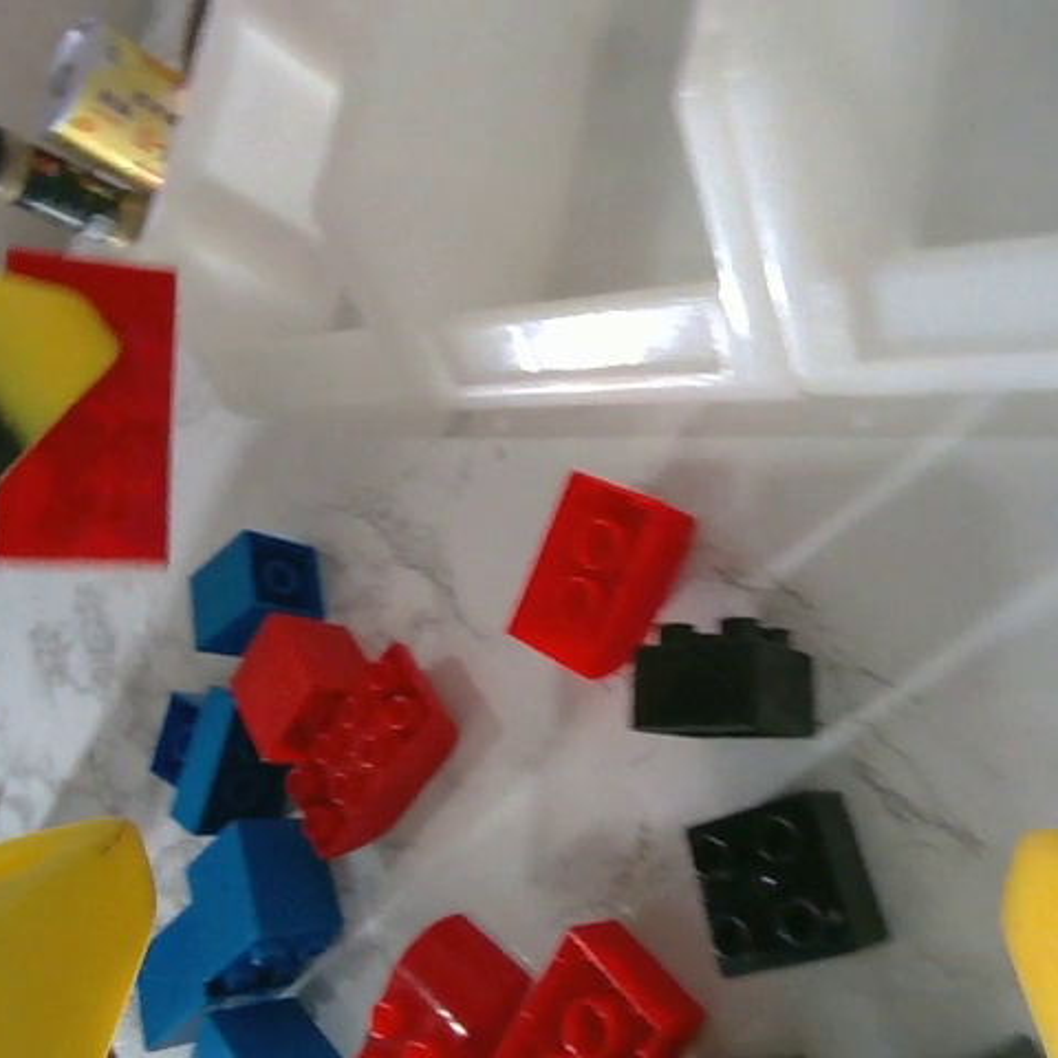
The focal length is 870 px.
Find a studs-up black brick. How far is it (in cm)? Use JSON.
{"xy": [785, 887], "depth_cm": 17.5}
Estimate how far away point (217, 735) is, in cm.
29.5
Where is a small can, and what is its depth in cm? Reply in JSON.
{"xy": [115, 98], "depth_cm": 47.9}
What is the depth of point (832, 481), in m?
0.211
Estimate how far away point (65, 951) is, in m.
0.079
